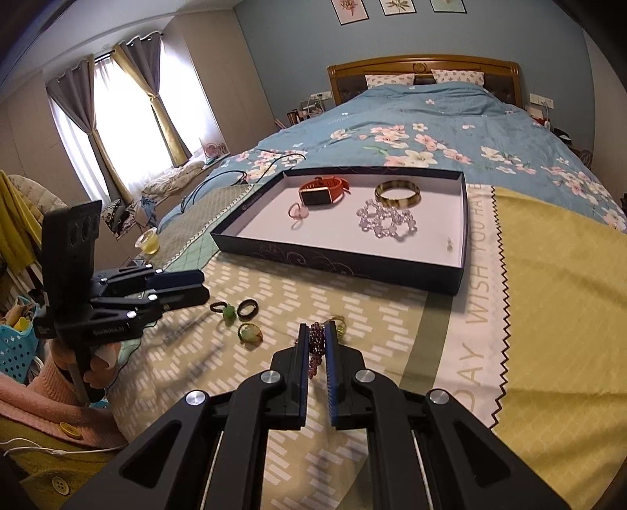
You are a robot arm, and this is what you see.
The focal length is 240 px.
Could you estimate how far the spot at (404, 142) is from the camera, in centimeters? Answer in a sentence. Seen from the camera, the spot at (404, 142) lies at a depth of 60.7 cm.
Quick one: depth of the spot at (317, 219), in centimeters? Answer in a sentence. The camera is separated from the spot at (317, 219) by 30.9 cm.
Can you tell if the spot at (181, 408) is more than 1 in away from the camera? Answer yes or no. Yes
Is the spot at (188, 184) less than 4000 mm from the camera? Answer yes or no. Yes
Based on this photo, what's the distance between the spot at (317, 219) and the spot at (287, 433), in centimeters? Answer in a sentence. The straight-line distance between the spot at (317, 219) and the spot at (287, 433) is 24.9 cm.
